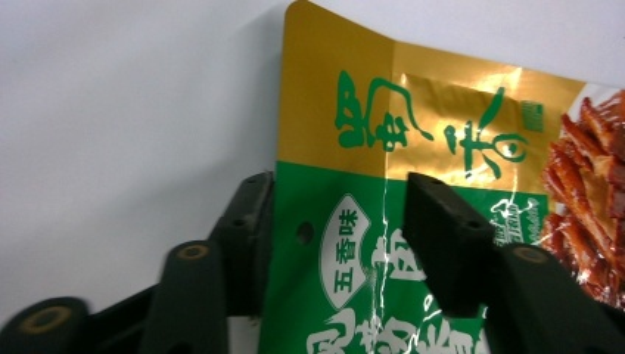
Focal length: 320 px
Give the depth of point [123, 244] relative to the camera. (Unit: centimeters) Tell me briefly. Point [123, 244] appears at a camera distance of 12.0 cm.
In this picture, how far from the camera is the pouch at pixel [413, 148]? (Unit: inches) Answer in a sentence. Seen from the camera, the pouch at pixel [413, 148] lies at a depth of 5.4 in.
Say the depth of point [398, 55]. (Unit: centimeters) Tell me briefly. The camera sees point [398, 55] at a depth of 13.8 cm.
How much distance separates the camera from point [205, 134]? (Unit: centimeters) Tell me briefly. The depth of point [205, 134] is 12.7 cm.
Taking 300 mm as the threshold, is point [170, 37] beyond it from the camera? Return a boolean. False
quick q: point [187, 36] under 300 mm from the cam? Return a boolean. True
